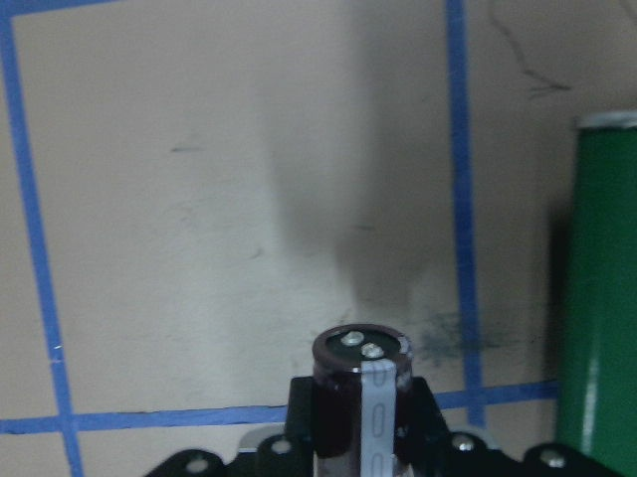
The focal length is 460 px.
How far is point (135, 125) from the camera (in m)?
0.25
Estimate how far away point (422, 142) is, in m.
0.24
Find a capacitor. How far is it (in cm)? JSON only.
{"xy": [361, 387], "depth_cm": 13.1}
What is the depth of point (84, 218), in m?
0.26
